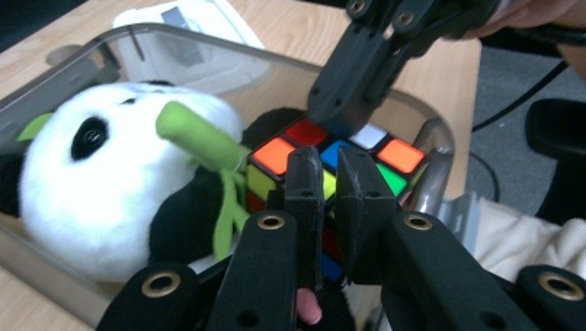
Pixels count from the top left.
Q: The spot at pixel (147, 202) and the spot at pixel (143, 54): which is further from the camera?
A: the spot at pixel (143, 54)
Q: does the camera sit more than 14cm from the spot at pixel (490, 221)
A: yes
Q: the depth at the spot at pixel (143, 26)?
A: The spot at pixel (143, 26) sits about 22.6cm away.
